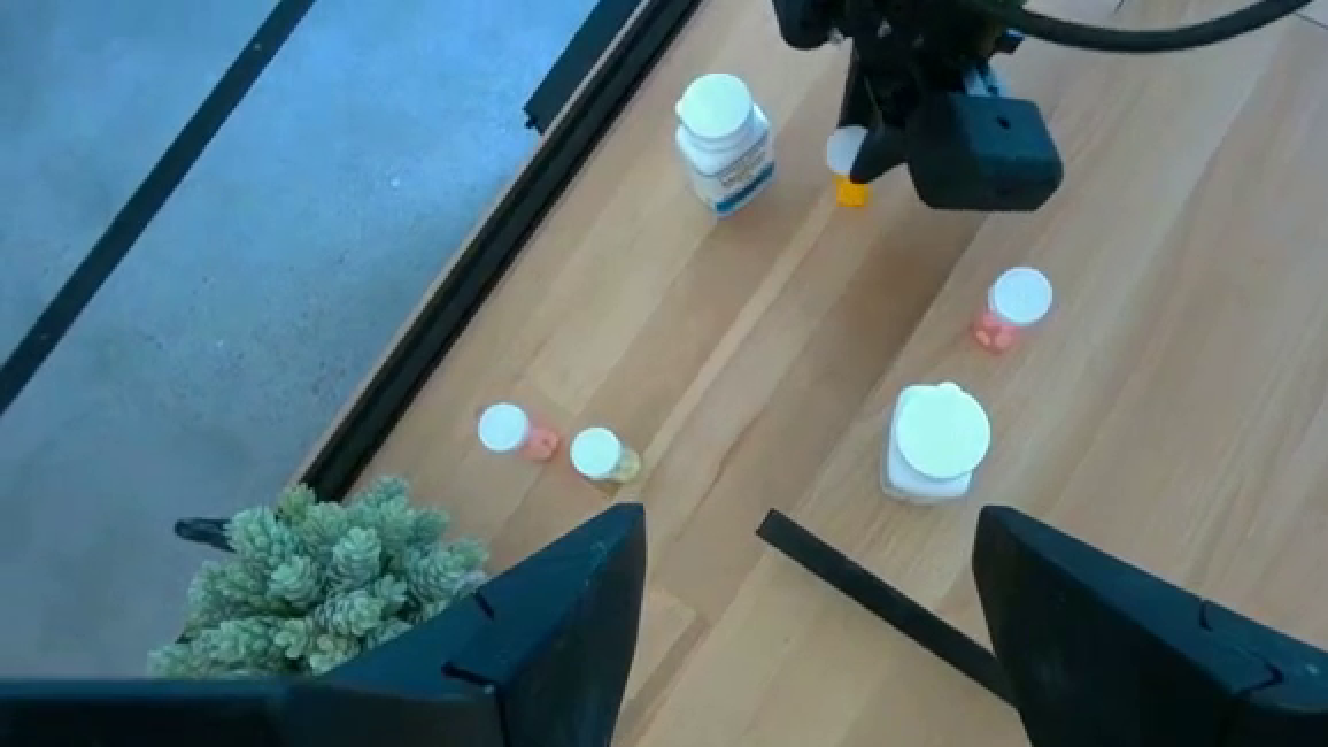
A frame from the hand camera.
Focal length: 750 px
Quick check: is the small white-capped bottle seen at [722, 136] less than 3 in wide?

Yes

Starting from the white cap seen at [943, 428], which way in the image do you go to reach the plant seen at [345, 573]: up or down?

Down

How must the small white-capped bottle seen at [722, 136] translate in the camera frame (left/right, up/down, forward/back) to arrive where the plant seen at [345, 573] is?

Left: 6.6 in, then down: 8.8 in, then back: 2.7 in

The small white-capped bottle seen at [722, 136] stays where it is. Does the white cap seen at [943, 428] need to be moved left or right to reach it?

Left

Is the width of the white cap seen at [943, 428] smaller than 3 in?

Yes

